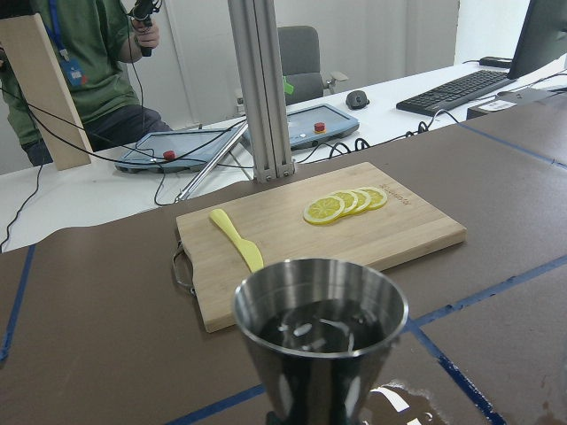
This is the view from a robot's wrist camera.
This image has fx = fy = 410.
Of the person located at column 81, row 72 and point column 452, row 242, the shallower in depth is point column 452, row 242.
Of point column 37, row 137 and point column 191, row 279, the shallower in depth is point column 191, row 279.
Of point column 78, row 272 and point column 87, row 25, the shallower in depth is point column 78, row 272.
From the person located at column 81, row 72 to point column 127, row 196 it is 66.1 centimetres.
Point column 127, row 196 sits 96.6 centimetres from the camera.
